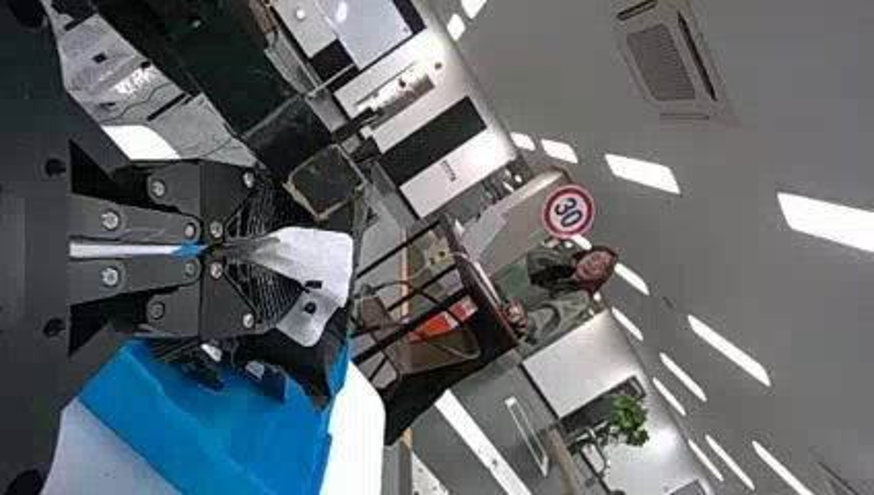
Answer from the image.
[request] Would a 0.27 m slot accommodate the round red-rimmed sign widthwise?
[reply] No
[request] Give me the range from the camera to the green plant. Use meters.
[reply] 7.01 m
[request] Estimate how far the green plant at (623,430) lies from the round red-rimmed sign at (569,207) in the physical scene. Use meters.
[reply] 4.80 m
